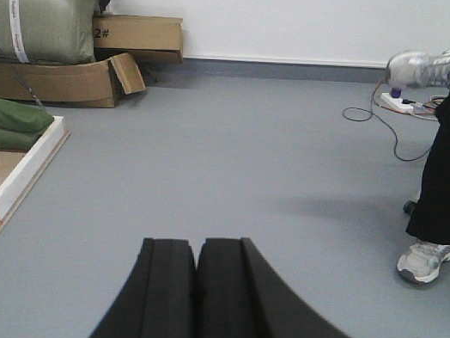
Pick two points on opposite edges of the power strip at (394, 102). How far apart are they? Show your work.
Real size ≈ 18.5 cm
Opposite edges: (380, 97), (412, 109)
Size in the image = sqrt((412 - 380)^2 + (109 - 97)^2) = 34 px
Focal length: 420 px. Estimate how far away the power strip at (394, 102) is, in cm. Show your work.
Depth = focal length * real size / size in the image = 420 * 18.5 / 34 = 228.5 cm
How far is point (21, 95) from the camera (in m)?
2.341
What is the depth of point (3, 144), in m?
1.879
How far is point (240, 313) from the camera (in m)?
0.103
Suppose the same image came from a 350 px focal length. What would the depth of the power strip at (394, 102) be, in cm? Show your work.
Depth = focal length * real size / size in the image = 350 * 18.5 / 34 = 190.4 cm
